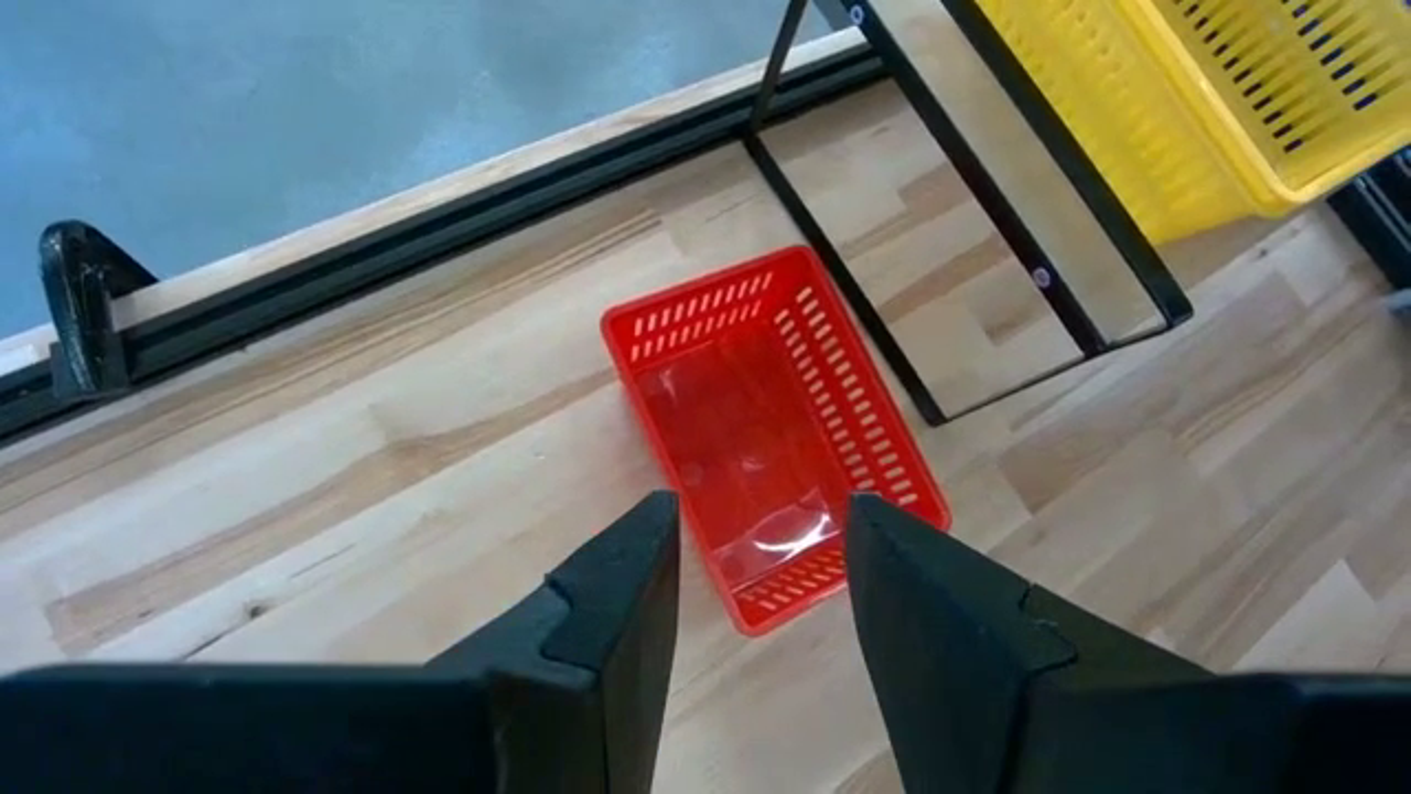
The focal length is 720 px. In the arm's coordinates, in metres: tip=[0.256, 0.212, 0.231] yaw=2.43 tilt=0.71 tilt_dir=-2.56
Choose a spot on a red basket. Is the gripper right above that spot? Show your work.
Red basket: pixel (761, 442)
Where the gripper would land: (618, 607)
Error right in the picture ≈ 0.071 m
Error up in the picture ≈ 0.084 m
Picture right, in the arm's axes = (cos(yaw), sin(yaw)) = (cos(2.43), sin(2.43)) = (-0.757, 0.653)
Picture up, in the arm's axes = (-sin(yaw), cos(yaw)) = (-0.653, -0.757)
Move = error right × picture right + error up × picture up = 0.071 × (-0.757, 0.653) + 0.084 × (-0.653, -0.757) = (-0.109, -0.017) m
Goal = tip + move = (0.256, 0.212) + (-0.109, -0.017) = (0.147, 0.195) m
Distance to move = √((-0.109)² + (-0.017)²) = 0.110 m
Lined up (within 0.02 m)? 0.110 ≥ 0.02, so no
